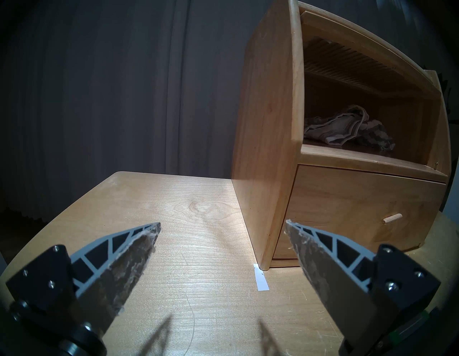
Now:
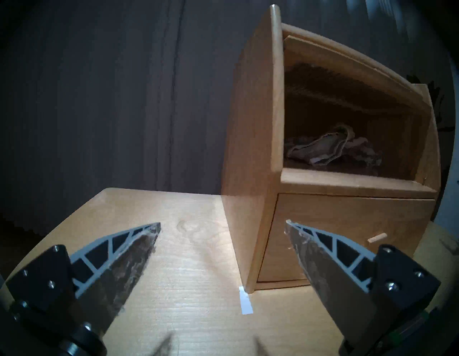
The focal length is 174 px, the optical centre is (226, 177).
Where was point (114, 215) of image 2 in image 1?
[127, 196]
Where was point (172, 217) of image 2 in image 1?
[183, 199]
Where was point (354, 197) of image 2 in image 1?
[372, 173]
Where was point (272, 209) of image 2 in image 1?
[291, 182]
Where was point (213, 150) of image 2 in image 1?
[222, 137]
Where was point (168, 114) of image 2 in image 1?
[177, 100]
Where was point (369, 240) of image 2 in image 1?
[384, 219]
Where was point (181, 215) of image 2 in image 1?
[193, 196]
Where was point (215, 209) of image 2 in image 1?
[226, 192]
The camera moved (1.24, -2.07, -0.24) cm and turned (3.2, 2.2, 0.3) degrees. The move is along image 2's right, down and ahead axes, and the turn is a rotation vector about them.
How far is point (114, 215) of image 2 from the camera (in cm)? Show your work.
In image 1: (127, 196)
Lens distortion: too large to triangulate
Estimated depth ≈ 37.1 cm
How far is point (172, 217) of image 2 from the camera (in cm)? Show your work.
In image 1: (183, 199)
Lens distortion: small
Corrected for the turn = (183, 199) rotated by (-3.2, -2.2, -0.3) degrees = (176, 209)
Shift in y = 209 − 217 = -8 px, too small to triangulate
Estimated depth ≈ 39.8 cm
